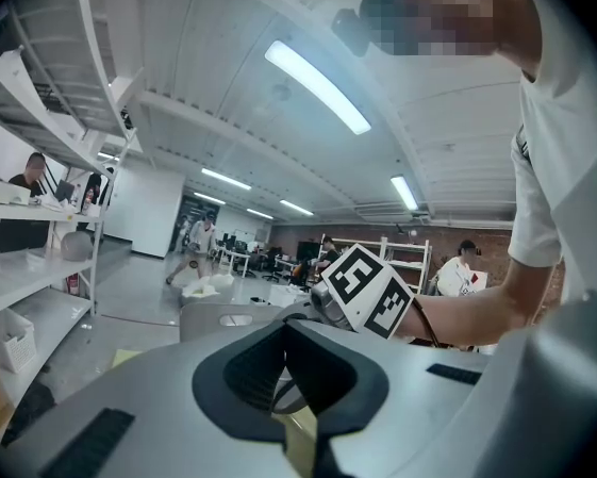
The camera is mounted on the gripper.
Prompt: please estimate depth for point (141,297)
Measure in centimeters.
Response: It's about 170.1 centimeters away.

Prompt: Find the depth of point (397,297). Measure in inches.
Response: I'd say 5.8 inches.

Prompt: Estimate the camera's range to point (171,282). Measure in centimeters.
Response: The camera is 272.9 centimeters from point (171,282).

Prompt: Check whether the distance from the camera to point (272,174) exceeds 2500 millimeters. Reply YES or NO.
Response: YES

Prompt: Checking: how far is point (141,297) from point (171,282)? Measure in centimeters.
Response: That's roughly 106.7 centimeters.

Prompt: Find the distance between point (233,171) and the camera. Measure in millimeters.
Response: About 4020 millimeters.

